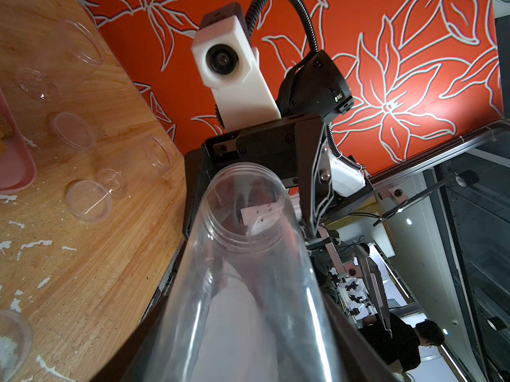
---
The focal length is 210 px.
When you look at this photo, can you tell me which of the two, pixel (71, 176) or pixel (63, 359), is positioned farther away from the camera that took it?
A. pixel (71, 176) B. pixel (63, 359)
A. pixel (71, 176)
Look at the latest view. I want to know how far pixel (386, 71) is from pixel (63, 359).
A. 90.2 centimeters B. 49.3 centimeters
A. 90.2 centimeters
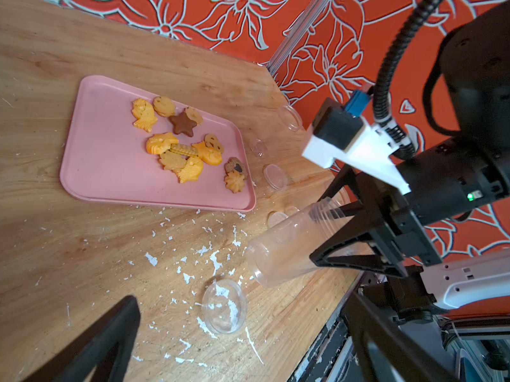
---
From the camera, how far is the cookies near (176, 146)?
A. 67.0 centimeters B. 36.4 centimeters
B. 36.4 centimeters
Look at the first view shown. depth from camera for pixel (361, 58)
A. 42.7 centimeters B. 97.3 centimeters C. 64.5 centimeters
C. 64.5 centimeters
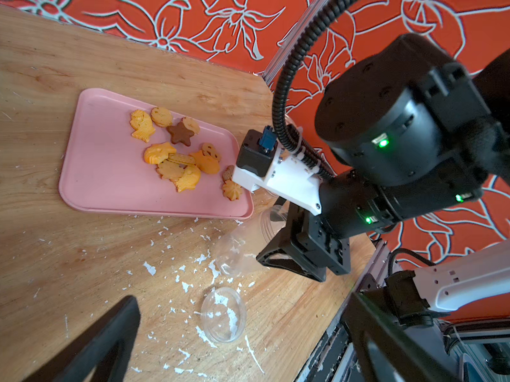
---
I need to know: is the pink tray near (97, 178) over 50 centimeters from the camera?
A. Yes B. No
B. No
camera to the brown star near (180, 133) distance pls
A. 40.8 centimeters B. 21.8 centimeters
A. 40.8 centimeters
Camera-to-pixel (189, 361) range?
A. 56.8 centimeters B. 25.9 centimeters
B. 25.9 centimeters
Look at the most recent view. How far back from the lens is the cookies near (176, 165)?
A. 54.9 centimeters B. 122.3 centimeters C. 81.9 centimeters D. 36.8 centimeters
D. 36.8 centimeters
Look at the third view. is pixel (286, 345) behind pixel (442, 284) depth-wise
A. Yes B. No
B. No
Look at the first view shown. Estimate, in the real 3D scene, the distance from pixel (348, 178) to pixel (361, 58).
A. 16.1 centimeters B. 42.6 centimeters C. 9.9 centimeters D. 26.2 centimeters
B. 42.6 centimeters
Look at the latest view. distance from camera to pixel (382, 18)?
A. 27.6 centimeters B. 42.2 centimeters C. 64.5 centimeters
C. 64.5 centimeters
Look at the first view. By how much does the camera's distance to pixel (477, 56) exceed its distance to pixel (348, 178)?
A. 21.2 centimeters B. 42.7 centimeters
A. 21.2 centimeters
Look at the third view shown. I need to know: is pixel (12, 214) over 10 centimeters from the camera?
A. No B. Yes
B. Yes
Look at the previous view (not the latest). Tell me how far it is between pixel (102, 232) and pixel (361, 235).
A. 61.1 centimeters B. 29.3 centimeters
B. 29.3 centimeters
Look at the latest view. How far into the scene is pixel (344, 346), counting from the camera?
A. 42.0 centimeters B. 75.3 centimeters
A. 42.0 centimeters
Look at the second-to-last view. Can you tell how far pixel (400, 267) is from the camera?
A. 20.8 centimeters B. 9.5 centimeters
A. 20.8 centimeters
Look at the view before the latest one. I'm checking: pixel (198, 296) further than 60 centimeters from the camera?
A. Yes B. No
B. No
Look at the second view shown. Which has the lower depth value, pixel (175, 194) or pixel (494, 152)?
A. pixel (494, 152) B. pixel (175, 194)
A. pixel (494, 152)
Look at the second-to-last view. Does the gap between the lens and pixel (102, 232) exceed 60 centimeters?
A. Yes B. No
B. No
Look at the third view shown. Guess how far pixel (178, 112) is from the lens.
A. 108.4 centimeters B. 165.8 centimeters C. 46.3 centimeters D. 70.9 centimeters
C. 46.3 centimeters
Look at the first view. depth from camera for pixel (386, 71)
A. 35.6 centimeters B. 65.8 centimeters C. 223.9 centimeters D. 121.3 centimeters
B. 65.8 centimeters
